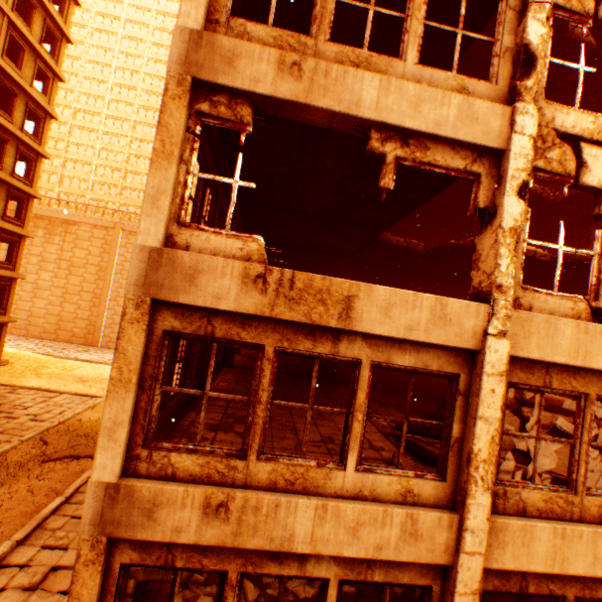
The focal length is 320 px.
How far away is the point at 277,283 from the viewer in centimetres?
428

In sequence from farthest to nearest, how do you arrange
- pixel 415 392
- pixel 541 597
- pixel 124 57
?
pixel 124 57
pixel 415 392
pixel 541 597

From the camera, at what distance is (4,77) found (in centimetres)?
1940

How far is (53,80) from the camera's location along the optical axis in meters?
23.2

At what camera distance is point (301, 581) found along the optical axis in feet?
21.6

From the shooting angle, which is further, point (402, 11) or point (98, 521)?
point (402, 11)

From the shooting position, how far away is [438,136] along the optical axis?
4691mm

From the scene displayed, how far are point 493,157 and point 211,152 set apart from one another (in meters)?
4.80

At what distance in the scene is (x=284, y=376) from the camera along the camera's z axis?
13.7m

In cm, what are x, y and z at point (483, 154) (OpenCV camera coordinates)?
(279, -224, 491)

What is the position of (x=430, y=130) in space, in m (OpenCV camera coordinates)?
(1.89, -2.47, 4.66)

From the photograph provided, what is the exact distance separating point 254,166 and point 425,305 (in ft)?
16.0

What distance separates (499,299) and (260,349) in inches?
138

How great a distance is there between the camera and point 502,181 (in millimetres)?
4743

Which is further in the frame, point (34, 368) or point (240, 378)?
point (34, 368)

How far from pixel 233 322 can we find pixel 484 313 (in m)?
3.60

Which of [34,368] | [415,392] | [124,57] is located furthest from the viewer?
[124,57]

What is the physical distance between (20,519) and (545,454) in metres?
17.6

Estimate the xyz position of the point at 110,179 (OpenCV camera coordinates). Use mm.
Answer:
(-33591, -21451, 56207)

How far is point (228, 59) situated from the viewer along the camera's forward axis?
4368 mm

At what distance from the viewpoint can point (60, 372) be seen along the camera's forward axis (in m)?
31.5

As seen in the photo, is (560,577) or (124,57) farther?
(124,57)

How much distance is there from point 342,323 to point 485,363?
6.97 feet
